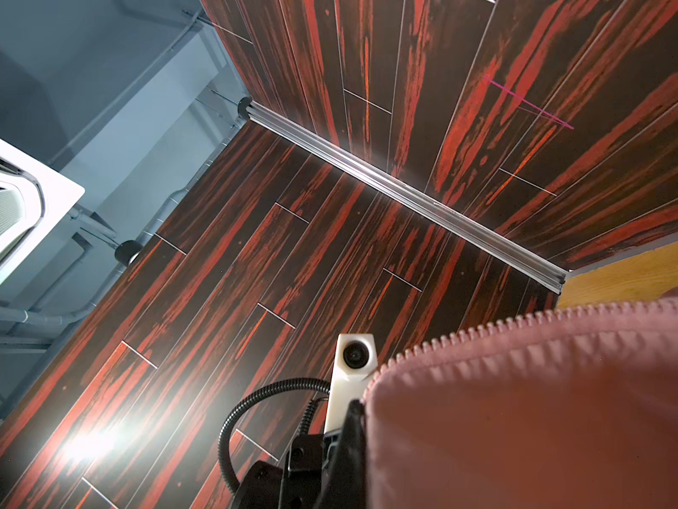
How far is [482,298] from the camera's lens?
26.65 inches

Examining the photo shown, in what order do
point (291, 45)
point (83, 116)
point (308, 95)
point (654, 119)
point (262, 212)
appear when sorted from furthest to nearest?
1. point (83, 116)
2. point (262, 212)
3. point (308, 95)
4. point (291, 45)
5. point (654, 119)

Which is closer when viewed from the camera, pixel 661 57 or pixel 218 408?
pixel 661 57

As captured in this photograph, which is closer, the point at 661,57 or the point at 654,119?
the point at 661,57

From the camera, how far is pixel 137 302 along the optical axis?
738 millimetres

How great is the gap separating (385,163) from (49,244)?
2.27 metres

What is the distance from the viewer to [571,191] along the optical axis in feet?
1.46

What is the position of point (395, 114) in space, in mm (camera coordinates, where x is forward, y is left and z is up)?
(537, -113, 252)

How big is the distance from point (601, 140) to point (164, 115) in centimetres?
252.5

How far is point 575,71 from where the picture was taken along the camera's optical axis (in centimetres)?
30.8

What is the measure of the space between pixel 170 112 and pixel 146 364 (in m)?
2.06

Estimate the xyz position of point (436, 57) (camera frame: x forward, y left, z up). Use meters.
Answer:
(0.395, -0.142, 0.265)

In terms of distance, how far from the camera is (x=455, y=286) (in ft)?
2.27

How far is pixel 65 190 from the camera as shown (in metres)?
1.67

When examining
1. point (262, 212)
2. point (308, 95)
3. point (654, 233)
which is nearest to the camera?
point (654, 233)

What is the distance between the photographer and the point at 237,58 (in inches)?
27.44

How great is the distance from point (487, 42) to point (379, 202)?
0.45 meters

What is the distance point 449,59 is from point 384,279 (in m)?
0.45

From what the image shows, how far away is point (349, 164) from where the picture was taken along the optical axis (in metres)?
0.78

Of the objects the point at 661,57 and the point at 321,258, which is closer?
the point at 661,57

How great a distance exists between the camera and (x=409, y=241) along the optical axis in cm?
73.1

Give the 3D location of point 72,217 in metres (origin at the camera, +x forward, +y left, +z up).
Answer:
(1.968, 1.676, 0.222)

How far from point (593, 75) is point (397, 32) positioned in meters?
0.25
